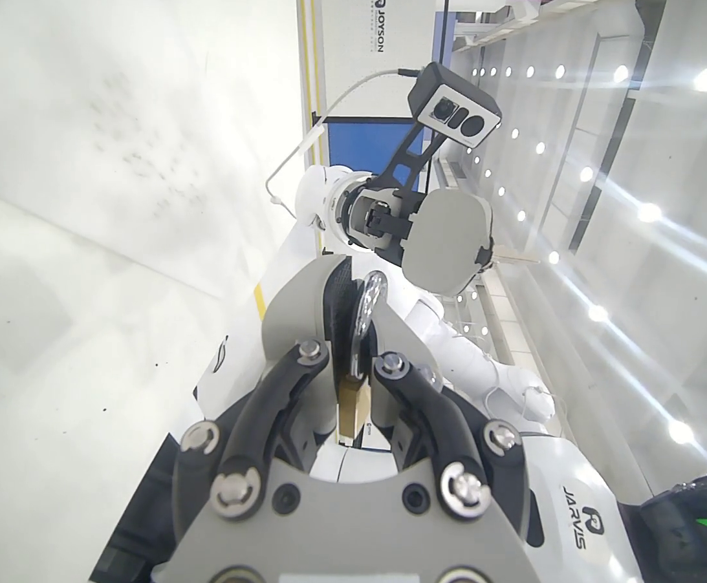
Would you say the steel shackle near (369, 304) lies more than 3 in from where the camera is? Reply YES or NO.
YES

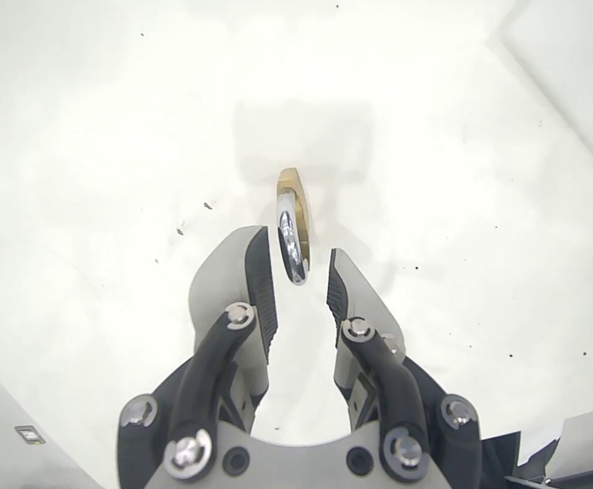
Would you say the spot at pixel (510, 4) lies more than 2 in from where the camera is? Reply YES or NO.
YES

